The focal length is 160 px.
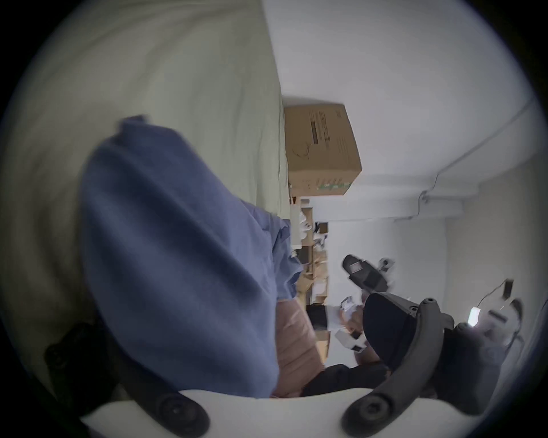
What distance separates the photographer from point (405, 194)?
274.7cm

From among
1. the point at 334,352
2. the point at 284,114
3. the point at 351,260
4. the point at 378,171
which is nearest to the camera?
the point at 351,260

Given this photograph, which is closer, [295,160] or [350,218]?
[295,160]

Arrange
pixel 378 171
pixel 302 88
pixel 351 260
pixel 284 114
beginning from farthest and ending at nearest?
1. pixel 378 171
2. pixel 284 114
3. pixel 302 88
4. pixel 351 260

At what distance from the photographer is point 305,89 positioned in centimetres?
89.9

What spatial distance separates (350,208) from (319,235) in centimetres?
107.6

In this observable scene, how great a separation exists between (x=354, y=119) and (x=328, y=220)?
7.813ft

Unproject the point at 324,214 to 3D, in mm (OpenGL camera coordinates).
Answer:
(1062, 122, -3321)

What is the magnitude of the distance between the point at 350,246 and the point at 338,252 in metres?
0.301

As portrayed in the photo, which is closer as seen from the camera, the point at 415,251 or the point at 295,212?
the point at 295,212

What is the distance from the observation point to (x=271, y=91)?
0.411 meters

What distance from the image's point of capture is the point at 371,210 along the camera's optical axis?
3205 millimetres

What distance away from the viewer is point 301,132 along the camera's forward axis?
39.90 inches

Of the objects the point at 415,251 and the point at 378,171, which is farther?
the point at 415,251

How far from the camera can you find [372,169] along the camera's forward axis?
6.863ft

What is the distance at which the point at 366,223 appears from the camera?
3306 mm

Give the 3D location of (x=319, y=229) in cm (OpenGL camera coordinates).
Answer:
(88.9, -18.5, -313.2)

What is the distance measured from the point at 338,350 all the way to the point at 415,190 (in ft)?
12.568

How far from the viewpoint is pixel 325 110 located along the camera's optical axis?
102.1cm

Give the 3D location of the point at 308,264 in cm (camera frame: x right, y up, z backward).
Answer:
(60.2, -79.5, -275.9)

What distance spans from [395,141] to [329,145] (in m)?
1.117

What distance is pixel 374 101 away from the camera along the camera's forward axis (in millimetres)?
887

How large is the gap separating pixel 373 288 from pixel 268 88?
56.4 centimetres
